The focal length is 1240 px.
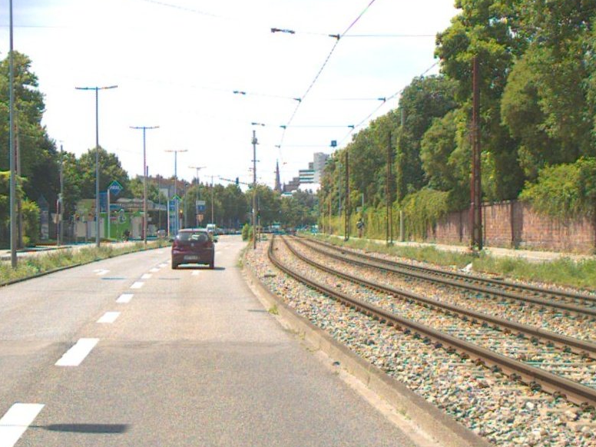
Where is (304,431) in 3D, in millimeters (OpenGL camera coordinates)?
(48, -1551, -9728)

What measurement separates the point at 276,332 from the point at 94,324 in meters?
3.21

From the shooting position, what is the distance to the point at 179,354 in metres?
15.5

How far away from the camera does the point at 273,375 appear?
1337cm

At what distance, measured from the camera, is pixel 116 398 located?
11325mm

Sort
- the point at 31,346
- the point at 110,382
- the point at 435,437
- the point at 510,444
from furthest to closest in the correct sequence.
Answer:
1. the point at 31,346
2. the point at 110,382
3. the point at 435,437
4. the point at 510,444

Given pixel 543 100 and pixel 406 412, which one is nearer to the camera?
pixel 406 412

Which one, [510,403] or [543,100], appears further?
[543,100]

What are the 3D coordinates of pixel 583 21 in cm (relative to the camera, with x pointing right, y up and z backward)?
(1051, 709, -4669)

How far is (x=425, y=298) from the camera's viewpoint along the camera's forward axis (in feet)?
87.0

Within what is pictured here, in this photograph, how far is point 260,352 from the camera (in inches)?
631

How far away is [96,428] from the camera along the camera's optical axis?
9706 mm

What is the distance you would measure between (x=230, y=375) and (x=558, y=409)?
450 centimetres

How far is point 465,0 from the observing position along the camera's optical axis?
6262 centimetres

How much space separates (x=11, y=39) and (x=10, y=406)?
29.3 metres

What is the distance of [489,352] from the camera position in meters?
14.9

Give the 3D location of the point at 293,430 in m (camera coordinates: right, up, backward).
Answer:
(-0.04, -1.54, -9.67)

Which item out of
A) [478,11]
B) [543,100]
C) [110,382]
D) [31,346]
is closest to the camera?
[110,382]

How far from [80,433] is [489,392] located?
3699 mm

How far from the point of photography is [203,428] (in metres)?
9.75

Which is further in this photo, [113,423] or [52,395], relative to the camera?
[52,395]

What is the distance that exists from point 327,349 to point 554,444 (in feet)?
24.5

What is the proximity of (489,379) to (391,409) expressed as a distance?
1.31 meters
